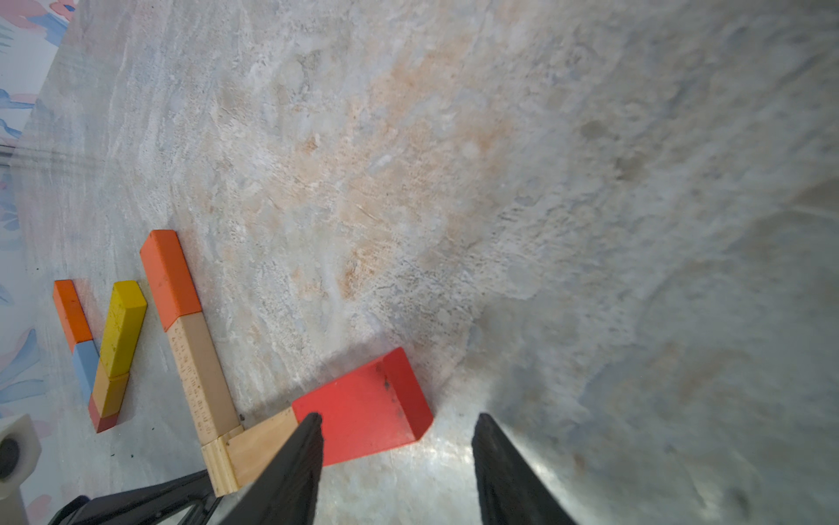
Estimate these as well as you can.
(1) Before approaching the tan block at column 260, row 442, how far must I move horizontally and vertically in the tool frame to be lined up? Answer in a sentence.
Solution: The gripper should go 7.5 cm to the left and 6.1 cm down.
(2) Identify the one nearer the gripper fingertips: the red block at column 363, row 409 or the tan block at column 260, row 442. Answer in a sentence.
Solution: Closest is the red block.
